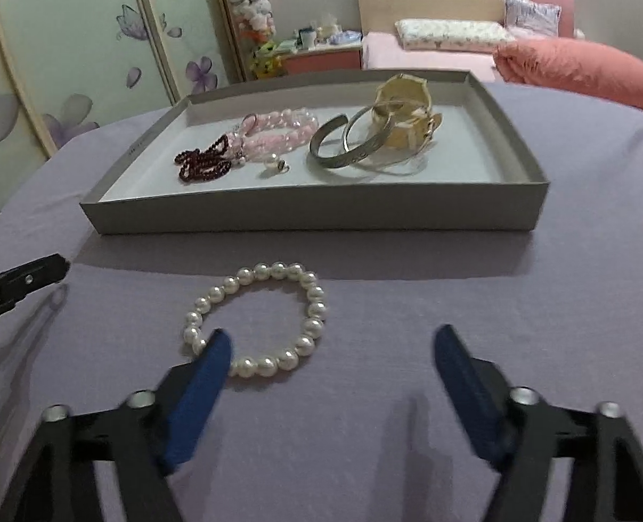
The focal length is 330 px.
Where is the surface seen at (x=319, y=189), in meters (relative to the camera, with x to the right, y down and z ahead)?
(-0.001, -0.037, 0.167)

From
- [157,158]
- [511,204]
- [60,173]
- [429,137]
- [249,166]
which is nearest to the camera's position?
[511,204]

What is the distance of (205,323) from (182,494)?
9.0cm

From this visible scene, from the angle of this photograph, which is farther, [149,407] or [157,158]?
[157,158]

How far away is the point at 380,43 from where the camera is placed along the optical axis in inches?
60.18

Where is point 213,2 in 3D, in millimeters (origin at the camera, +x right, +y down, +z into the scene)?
(-707, -1625, 1528)

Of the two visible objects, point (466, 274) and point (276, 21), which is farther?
point (276, 21)

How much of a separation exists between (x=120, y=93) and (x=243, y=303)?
4.432ft

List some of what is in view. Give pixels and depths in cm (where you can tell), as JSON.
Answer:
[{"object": "gold cuff", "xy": [403, 118], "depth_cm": 23.4}, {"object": "coral pillow", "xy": [584, 71], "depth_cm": 69.0}, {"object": "small pearl earring", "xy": [275, 165], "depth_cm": 24.7}, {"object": "pearl bracelet", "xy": [257, 318]}]

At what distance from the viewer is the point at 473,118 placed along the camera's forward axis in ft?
0.85

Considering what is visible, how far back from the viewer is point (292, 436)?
0.12 m

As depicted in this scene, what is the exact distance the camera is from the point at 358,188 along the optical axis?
0.16 m

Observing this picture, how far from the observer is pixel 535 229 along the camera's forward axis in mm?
170

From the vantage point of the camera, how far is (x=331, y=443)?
117 millimetres

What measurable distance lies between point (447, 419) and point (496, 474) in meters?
0.03

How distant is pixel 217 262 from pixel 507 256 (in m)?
0.17

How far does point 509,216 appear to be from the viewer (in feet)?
0.53

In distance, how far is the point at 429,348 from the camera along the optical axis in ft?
0.45
